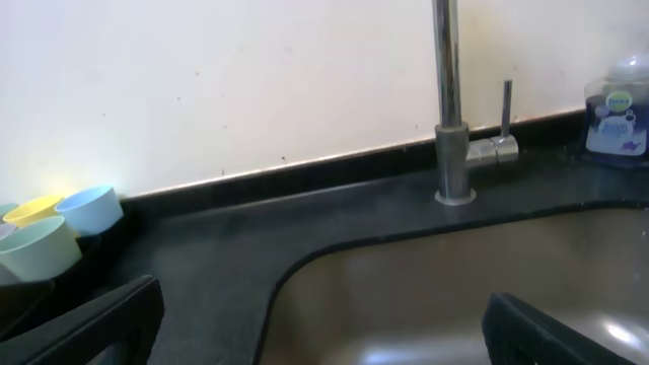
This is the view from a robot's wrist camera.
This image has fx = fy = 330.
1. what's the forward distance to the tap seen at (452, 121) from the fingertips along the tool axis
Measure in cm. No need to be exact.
29 cm from the fingertips.
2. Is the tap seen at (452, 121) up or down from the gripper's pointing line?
You'd move down.
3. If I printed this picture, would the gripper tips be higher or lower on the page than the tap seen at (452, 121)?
In the picture, the gripper tips appear lower than the tap seen at (452, 121).
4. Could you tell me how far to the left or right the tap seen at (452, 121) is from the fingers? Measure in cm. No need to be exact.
Maybe 14 cm right.
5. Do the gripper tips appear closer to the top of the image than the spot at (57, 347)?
Yes.
